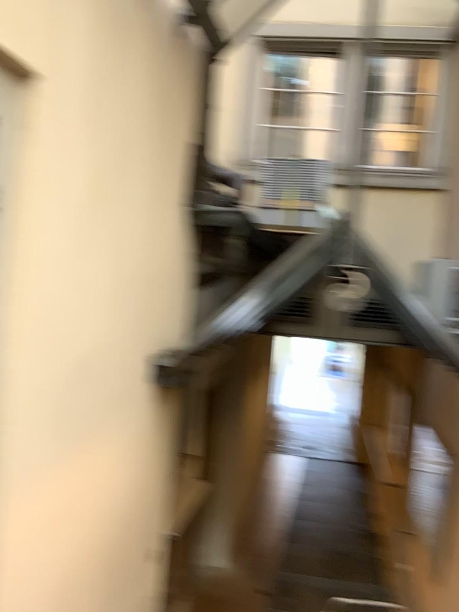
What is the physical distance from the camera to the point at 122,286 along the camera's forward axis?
10.9ft

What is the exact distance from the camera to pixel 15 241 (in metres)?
2.25

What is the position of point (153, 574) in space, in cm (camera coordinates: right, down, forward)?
(-44, 155, 420)

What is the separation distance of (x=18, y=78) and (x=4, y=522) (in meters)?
1.38

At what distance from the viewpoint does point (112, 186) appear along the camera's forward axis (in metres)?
3.07

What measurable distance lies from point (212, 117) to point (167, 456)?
2.02 meters

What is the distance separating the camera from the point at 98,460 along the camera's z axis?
3.21 m

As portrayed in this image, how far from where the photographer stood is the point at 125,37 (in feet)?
10.0

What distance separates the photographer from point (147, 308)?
374 centimetres

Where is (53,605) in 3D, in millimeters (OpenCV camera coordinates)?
(-684, 1166, 2812)

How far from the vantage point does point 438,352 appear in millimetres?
4247

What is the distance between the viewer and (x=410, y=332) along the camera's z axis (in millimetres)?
4439

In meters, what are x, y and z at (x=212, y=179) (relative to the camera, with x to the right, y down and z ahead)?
(-0.10, -0.72, 4.30)

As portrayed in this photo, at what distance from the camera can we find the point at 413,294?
453 centimetres

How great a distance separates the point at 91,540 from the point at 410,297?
2.42m

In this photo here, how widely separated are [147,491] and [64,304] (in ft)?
5.64

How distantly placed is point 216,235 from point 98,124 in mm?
1739
